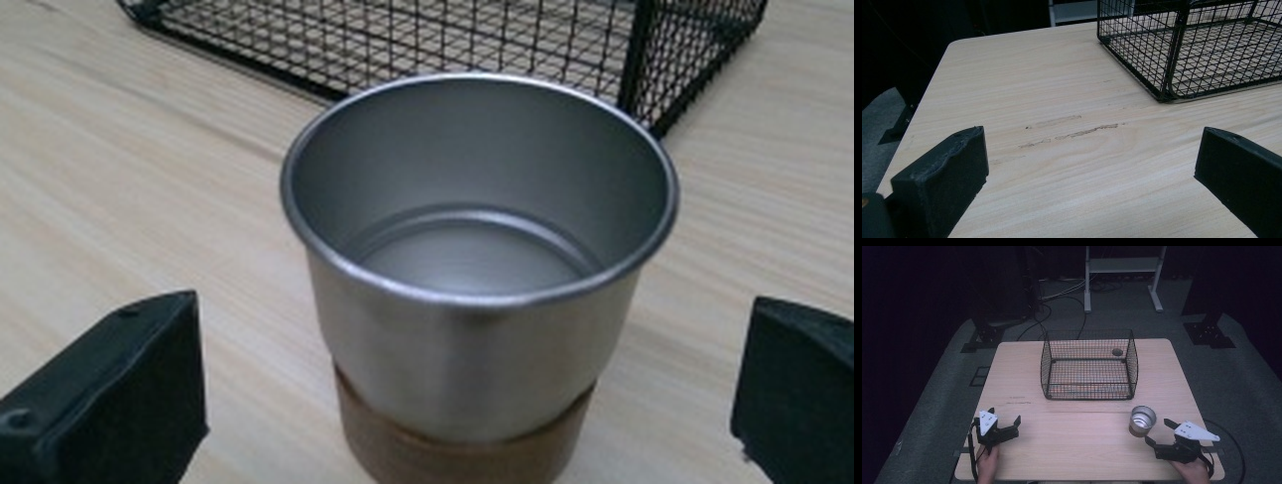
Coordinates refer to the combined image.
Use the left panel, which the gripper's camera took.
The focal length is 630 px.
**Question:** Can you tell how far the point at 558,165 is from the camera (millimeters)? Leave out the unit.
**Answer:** 162

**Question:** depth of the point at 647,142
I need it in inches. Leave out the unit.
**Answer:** 5.3

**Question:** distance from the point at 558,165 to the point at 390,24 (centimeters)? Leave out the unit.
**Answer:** 25.0

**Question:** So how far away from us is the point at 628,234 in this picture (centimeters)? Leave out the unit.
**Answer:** 14.4

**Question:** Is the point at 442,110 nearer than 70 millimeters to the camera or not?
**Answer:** No.

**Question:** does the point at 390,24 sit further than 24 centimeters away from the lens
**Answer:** Yes.

